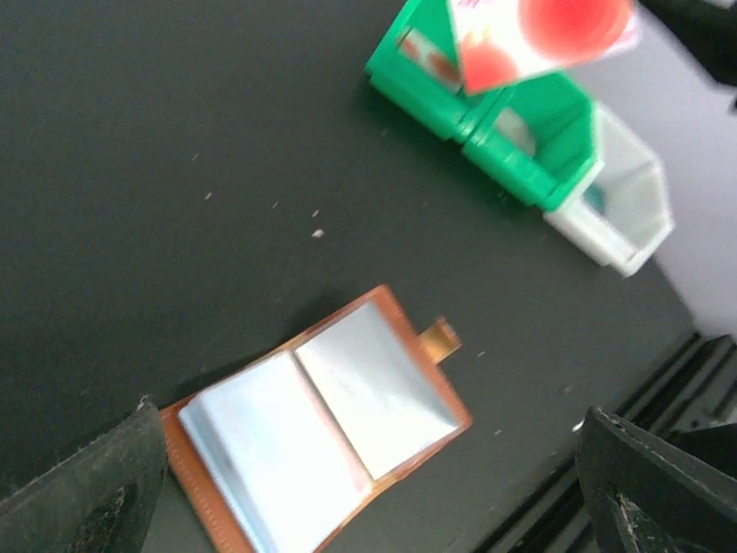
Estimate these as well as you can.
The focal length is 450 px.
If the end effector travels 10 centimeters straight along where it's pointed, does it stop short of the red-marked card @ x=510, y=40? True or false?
True

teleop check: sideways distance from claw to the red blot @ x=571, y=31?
Right: 3.8 inches

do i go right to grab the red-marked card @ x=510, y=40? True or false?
True

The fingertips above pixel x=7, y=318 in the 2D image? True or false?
False

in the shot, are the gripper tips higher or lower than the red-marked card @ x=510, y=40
Lower

